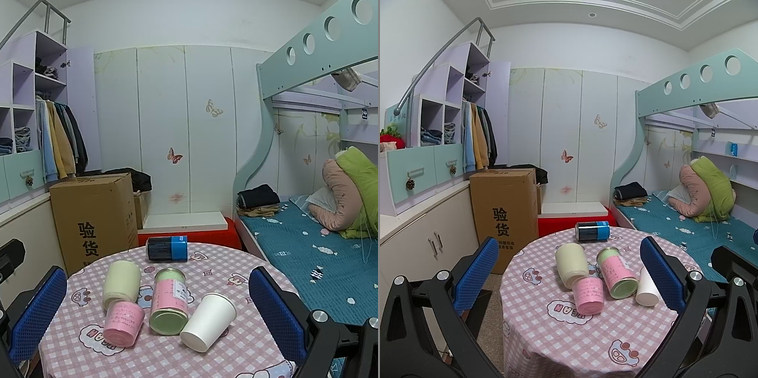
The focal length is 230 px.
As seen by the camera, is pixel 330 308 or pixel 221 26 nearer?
pixel 330 308

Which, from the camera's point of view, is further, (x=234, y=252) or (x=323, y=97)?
(x=323, y=97)

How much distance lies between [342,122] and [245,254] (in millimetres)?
1998

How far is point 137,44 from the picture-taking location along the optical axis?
164.5cm

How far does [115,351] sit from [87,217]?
1.005 meters

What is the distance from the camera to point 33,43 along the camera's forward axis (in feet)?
3.427

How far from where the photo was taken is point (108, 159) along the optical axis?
6.011 ft

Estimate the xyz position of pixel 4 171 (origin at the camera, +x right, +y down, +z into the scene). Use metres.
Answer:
(-0.932, -0.112, 0.879)

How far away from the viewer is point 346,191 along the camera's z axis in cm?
127.2

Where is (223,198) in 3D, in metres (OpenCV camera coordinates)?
(0.297, 0.085, 1.966)

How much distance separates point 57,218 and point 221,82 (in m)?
1.612

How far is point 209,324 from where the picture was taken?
12.16 inches

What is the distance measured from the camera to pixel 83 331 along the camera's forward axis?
0.332m

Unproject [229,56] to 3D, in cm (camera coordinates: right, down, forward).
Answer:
(38.0, -114.0, 170.6)

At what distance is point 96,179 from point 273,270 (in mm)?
1151

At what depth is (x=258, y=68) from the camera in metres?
1.713

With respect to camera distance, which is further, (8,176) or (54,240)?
(54,240)

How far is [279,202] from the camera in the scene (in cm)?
166.4

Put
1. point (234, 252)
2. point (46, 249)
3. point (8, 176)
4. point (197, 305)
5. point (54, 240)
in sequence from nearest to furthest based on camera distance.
1. point (197, 305)
2. point (234, 252)
3. point (8, 176)
4. point (46, 249)
5. point (54, 240)

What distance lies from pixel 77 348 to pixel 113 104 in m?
1.814

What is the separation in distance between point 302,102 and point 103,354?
215.3cm

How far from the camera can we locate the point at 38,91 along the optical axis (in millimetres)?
1444

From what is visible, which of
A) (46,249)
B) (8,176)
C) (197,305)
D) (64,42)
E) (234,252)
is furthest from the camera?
(64,42)
